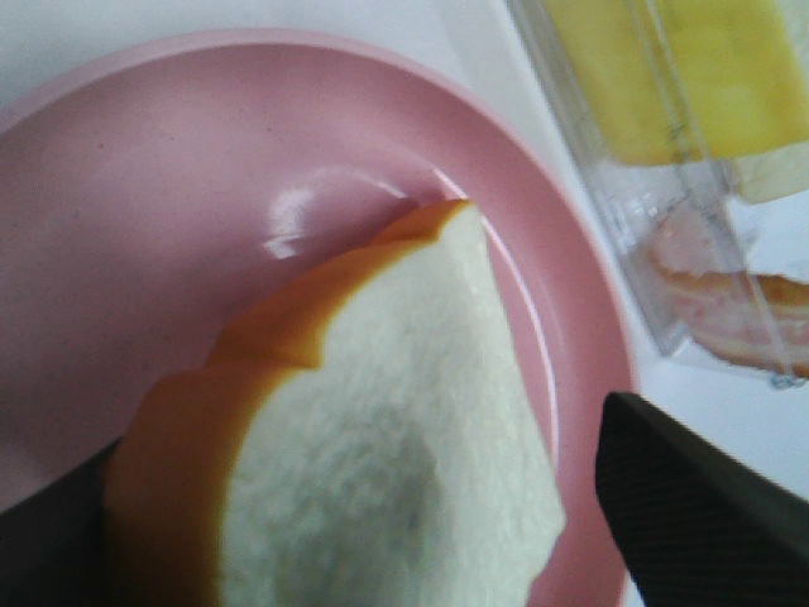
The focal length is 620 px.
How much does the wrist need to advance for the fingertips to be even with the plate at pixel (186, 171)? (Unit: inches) 1.7 in.
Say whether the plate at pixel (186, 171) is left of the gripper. Yep.
